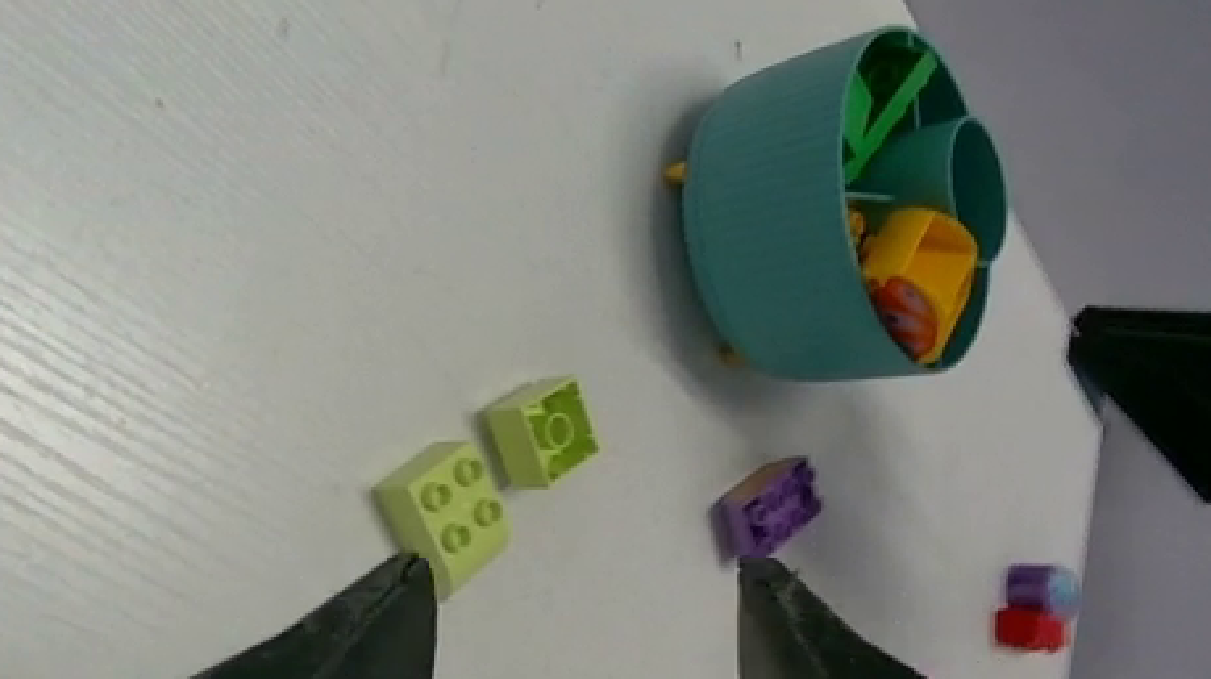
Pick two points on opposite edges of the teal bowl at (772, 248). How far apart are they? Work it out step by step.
Real size ~ 13.7 cm
Edge pixels: (776, 66), (880, 376)
Size in the image = sqrt((880 - 776)**2 + (376 - 66)**2) = 327 px
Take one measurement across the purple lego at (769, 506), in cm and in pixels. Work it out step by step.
Real size ~ 3.5 cm
Edge pixels: (747, 477), (792, 536)
Size in the image = sqrt((792 - 747)**2 + (536 - 477)**2) = 74 px
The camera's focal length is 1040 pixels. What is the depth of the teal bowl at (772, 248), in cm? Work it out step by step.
Distance = focal length * real size / size in the image = 1040 * 13.7 / 327 = 43.6 cm
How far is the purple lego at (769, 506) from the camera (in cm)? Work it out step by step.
Distance = focal length * real size / size in the image = 1040 * 3.5 / 74 = 49.2 cm
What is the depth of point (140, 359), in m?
0.285
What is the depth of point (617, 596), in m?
0.433
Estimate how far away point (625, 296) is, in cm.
44.1
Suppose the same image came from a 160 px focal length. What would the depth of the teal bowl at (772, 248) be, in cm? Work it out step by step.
Distance = focal length * real size / size in the image = 160 * 13.7 / 327 = 6.7 cm
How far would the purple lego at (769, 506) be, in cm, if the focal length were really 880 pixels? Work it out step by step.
Distance = focal length * real size / size in the image = 880 * 3.5 / 74 = 41.6 cm
